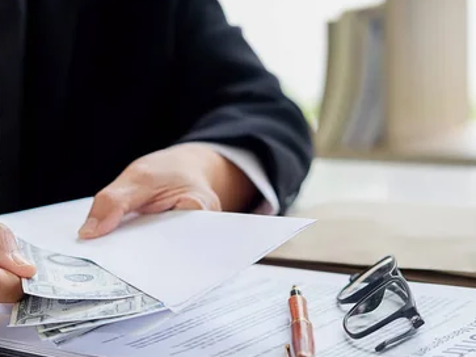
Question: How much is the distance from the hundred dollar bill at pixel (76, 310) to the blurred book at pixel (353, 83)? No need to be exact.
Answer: 177 centimeters

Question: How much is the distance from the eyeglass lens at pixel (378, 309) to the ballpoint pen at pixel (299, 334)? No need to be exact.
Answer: 9 centimeters

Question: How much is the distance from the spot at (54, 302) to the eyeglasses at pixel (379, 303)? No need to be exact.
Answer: 22 centimeters

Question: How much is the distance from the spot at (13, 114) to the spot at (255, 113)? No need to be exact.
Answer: 25 centimeters

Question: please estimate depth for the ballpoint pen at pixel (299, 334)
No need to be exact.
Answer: 98 centimeters

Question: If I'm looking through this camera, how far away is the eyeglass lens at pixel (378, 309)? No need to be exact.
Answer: 105 centimeters

